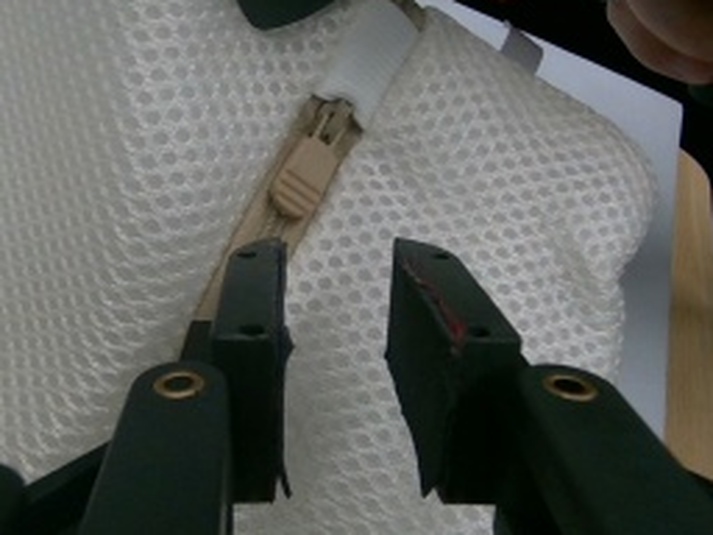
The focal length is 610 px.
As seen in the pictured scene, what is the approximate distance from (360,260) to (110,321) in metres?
0.065

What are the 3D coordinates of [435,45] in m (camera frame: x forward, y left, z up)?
(0.166, -0.021, 0.060)

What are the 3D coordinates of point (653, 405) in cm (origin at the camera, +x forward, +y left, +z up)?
(23.7, -10.7, -5.0)

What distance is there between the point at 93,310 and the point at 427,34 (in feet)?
0.372

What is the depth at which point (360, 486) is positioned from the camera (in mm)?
144

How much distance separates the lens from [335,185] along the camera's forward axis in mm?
157

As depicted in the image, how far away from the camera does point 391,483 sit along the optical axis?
0.145m

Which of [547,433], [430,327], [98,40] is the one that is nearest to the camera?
[547,433]

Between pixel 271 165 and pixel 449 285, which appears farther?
pixel 271 165

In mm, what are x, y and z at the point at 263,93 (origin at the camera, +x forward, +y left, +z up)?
(151, 24, 44)

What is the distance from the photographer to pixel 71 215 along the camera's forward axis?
0.474 feet

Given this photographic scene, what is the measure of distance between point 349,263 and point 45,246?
3.05 inches

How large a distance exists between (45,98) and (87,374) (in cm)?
7.2

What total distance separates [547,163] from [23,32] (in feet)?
0.478

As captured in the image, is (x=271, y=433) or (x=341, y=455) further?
(x=341, y=455)

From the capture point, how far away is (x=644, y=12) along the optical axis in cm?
17.5

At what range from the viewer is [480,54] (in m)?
0.171

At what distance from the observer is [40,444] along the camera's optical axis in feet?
0.427

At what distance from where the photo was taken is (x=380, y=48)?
0.522ft

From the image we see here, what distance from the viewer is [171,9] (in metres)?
0.140

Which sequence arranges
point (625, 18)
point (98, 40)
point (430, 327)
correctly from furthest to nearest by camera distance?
point (625, 18) → point (98, 40) → point (430, 327)

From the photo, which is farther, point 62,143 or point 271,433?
point 62,143

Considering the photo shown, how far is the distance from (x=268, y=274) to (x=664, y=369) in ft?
0.678
